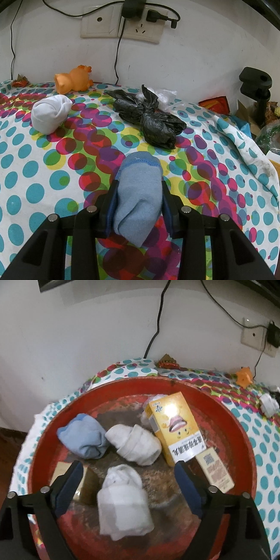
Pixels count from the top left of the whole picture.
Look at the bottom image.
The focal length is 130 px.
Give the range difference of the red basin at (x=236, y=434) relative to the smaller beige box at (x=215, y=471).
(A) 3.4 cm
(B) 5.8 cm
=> (A)
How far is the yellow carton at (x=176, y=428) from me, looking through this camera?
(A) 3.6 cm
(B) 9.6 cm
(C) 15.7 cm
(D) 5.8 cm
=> (C)
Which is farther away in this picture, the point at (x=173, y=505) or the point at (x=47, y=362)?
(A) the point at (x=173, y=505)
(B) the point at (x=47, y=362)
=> (B)
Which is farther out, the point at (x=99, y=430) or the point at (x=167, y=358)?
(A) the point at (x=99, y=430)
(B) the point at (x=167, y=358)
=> (B)
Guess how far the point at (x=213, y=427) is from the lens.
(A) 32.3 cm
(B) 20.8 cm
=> (B)
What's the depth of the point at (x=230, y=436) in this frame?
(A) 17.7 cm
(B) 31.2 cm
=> (A)
